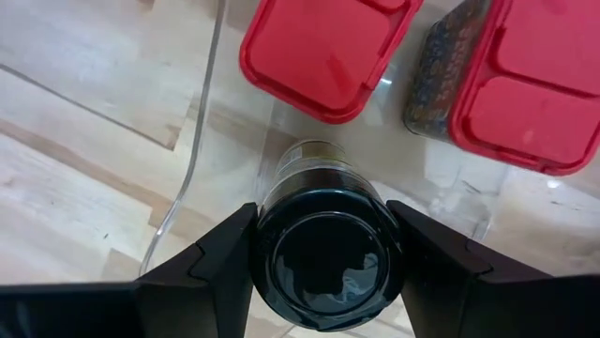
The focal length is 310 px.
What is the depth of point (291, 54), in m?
0.100
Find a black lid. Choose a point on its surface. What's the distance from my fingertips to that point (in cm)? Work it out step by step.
Where the fingertips would meet: pixel (327, 220), depth: about 10.9 cm
Black lid: pixel (325, 259), depth: about 8.3 cm
Ahead = object depth - fingertip depth = 8.3 - 10.9 = -2.6 cm
Right of the fingertips: about -0.3 cm
Down from the fingertips: about 0.6 cm
Distance = sqrt(ahead^2 + right^2 + down^2) = sqrt((-2.6)^2 + (-0.3)^2 + 0.6^2) = 2.7 cm
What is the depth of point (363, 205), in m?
0.084
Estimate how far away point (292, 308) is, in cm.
8.6
